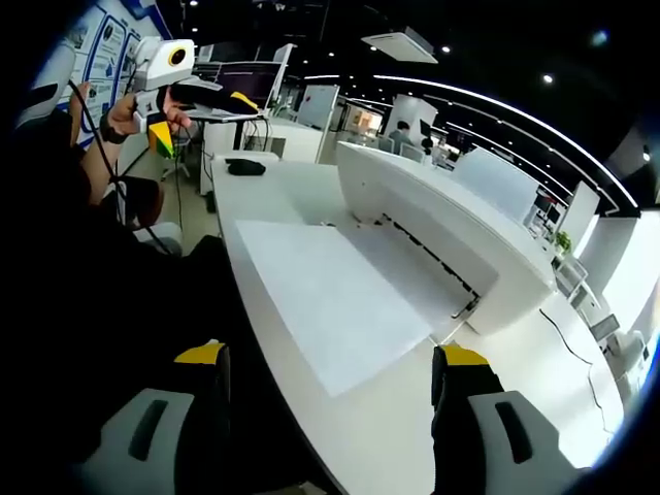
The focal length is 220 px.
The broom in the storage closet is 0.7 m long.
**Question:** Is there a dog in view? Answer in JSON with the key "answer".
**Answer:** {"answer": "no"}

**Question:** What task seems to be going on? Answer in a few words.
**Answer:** Handling a large white sheet

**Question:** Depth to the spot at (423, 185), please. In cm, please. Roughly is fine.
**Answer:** roughly 25 centimeters

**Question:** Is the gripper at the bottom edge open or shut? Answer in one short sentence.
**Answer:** The gripper is open.

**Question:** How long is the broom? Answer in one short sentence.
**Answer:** The broom is 0.7 m long.

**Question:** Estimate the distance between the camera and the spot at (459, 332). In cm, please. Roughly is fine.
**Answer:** roughly 25 centimeters

